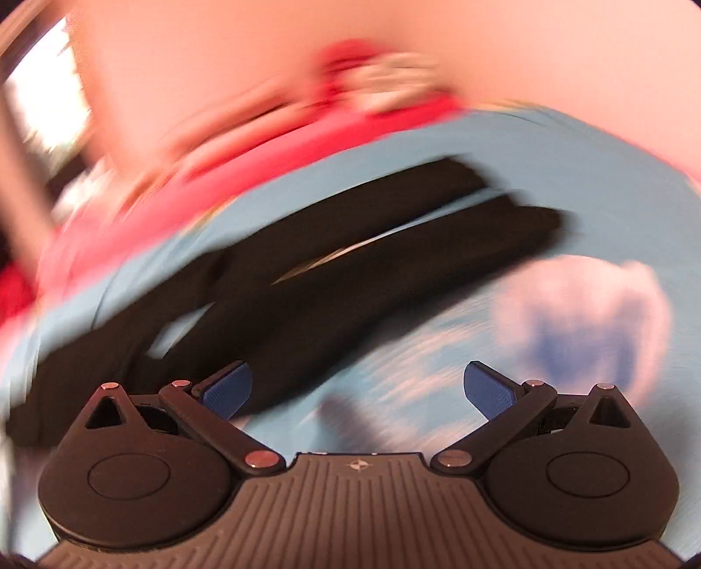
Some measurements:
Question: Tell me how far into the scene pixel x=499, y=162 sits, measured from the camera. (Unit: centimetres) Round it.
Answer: 35 centimetres

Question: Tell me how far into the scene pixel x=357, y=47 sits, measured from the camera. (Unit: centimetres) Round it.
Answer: 112 centimetres

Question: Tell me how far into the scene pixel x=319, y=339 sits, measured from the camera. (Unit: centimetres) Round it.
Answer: 21 centimetres

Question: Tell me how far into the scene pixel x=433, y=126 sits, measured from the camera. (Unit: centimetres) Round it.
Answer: 50 centimetres

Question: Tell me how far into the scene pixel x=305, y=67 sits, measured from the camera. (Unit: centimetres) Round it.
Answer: 128 centimetres

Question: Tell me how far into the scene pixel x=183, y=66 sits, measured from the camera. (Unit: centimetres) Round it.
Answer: 114 centimetres

